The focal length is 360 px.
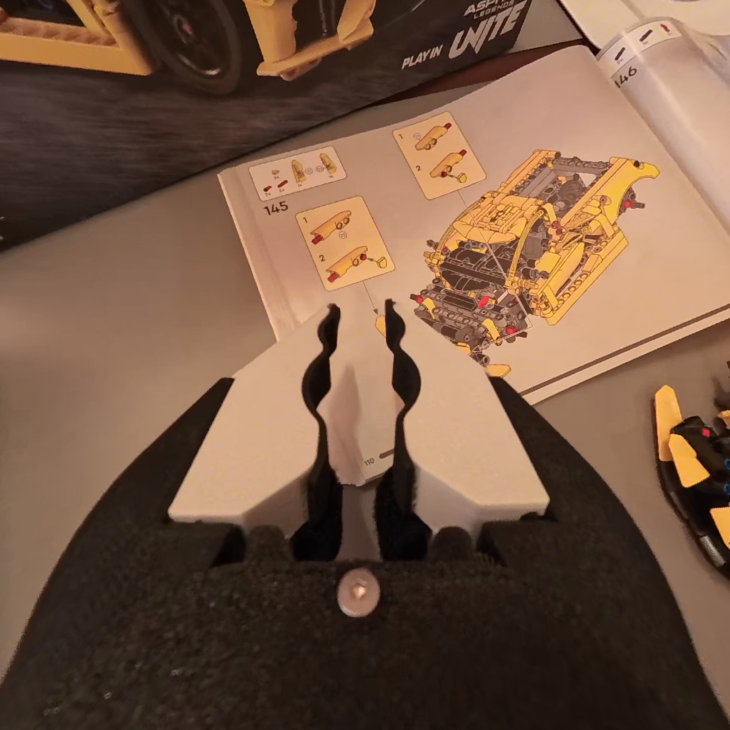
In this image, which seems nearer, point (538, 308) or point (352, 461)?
point (352, 461)

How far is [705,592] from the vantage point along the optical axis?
7.10 inches

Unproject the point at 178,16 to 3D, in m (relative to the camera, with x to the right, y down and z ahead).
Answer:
(-0.076, -0.142, 0.138)

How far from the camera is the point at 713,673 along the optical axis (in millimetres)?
173

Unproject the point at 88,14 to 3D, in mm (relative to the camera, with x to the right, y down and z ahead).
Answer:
(-101, -129, 125)

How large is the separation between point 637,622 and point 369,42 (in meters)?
0.26

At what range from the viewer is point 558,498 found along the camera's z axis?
6.8 cm

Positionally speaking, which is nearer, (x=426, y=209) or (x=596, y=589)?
(x=596, y=589)

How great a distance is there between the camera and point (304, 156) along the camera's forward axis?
8.49 inches

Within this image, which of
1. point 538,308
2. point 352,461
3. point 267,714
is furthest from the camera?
point 538,308

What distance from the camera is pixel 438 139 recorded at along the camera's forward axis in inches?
8.66

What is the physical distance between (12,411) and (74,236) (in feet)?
0.31

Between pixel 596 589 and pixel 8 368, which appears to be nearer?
pixel 596 589

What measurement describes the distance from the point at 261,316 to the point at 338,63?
146mm

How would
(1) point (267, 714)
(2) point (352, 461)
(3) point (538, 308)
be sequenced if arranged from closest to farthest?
(1) point (267, 714) < (2) point (352, 461) < (3) point (538, 308)

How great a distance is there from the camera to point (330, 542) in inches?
6.86

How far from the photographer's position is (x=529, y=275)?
0.668 ft

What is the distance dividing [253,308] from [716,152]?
287 millimetres

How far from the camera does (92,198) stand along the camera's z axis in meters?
0.19

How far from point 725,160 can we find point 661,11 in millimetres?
173

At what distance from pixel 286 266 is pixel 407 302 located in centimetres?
7.0

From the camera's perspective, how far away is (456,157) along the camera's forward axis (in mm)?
217

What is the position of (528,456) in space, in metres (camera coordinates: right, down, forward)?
(0.033, 0.018, 0.075)
